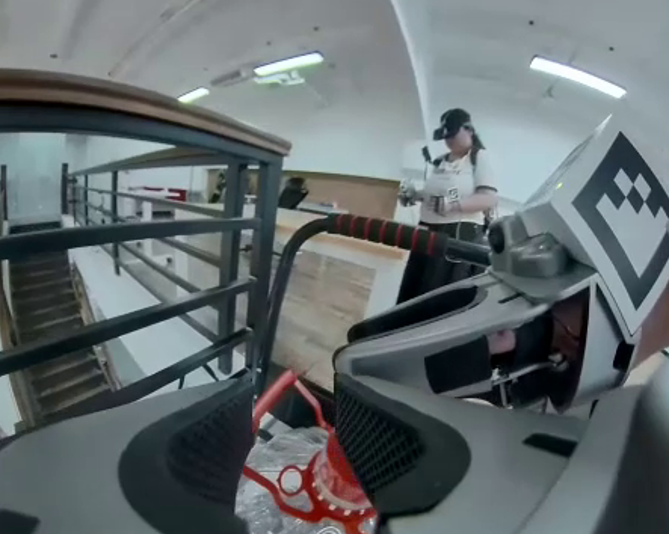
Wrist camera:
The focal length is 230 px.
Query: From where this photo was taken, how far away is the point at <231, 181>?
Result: 64.0 centimetres
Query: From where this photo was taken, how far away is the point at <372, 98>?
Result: 375.2 centimetres
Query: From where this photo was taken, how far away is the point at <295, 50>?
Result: 290.7 centimetres
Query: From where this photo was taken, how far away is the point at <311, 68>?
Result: 323.2 centimetres
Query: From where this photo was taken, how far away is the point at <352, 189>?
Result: 437.3 centimetres
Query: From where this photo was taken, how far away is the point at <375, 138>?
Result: 393.9 centimetres
